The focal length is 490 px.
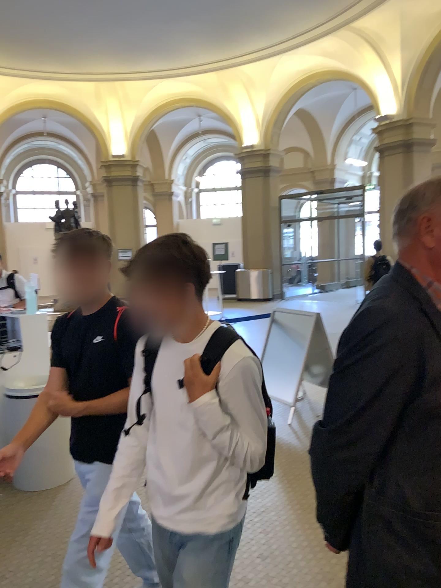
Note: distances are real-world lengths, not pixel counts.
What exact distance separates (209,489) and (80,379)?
734 millimetres

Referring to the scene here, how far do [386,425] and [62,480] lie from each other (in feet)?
10.0

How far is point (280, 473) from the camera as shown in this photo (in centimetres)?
350

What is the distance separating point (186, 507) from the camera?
1433 mm

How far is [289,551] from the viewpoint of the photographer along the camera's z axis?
2602 millimetres

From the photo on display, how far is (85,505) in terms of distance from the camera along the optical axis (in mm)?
1947

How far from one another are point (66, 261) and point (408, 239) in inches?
47.0

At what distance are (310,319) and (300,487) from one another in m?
1.86

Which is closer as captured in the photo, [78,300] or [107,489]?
[107,489]

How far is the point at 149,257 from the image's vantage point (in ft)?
4.35

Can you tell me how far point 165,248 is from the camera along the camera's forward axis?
1.33 metres

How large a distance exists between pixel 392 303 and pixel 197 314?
61 centimetres

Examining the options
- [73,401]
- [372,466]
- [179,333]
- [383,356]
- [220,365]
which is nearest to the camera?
[383,356]

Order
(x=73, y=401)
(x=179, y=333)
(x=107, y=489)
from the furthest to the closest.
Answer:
(x=73, y=401)
(x=107, y=489)
(x=179, y=333)

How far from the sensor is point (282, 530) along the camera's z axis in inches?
110

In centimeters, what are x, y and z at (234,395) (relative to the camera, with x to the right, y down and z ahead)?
(4, 28, 134)

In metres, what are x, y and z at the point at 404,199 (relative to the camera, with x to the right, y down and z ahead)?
(0.43, -0.22, 1.16)

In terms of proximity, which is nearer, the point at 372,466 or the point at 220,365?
the point at 372,466

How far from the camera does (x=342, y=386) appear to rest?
1042mm

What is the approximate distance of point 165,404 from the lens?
4.87 feet

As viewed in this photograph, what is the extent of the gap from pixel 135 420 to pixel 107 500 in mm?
253

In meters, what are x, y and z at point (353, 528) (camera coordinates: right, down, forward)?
(0.30, 0.54, 1.13)

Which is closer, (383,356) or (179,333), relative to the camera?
(383,356)
